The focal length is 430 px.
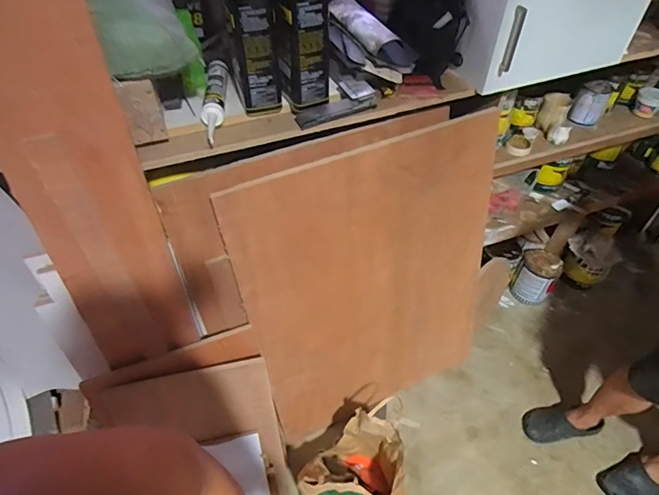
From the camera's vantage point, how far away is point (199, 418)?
1.12 m

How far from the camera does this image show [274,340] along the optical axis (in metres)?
1.25

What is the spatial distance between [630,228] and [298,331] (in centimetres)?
189.2

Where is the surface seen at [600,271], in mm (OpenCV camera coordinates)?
(1172, 102, 1861)

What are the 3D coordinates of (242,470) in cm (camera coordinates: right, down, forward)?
(-23.7, 60.4, 115.8)

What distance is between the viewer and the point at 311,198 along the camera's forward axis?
1.01 m

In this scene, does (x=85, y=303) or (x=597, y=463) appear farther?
(x=597, y=463)

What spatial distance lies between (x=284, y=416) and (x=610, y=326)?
1.45m

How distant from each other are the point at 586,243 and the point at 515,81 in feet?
3.59

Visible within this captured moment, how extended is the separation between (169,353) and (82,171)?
0.50 meters

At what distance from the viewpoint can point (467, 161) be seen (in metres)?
1.18

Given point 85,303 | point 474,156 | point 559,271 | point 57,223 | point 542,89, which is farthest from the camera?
point 559,271

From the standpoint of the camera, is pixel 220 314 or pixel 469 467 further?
pixel 469 467

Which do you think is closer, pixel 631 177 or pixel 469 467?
pixel 469 467

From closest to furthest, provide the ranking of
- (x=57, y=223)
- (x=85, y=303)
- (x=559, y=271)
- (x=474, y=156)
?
(x=57, y=223)
(x=85, y=303)
(x=474, y=156)
(x=559, y=271)

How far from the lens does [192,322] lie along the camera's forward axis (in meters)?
1.12

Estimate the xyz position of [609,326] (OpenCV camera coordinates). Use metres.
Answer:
(1.213, 0.342, 1.866)

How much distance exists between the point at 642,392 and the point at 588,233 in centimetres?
84.8

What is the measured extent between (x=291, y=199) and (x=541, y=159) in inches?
36.46

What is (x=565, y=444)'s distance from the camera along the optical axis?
4.897 ft

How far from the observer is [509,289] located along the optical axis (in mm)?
1959

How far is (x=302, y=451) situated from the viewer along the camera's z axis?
153.1cm

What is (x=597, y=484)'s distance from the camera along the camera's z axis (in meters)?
1.42
